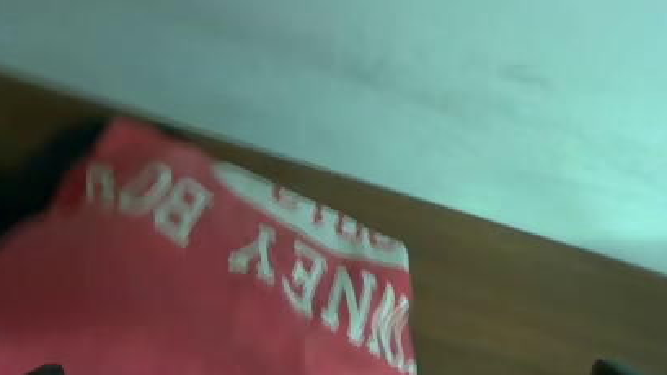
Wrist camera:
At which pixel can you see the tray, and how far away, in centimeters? I can't see the tray here.
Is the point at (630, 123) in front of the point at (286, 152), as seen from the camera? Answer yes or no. Yes
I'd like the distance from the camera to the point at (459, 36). The depth at the point at (459, 36) is 40.8 centimeters.
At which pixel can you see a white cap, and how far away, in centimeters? I can't answer that: there isn't a white cap in the photo.
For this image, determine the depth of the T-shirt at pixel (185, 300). The estimated depth of the T-shirt at pixel (185, 300) from the camera is 26.5 centimeters.
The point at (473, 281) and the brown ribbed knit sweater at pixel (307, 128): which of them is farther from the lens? I don't see any brown ribbed knit sweater in this image.
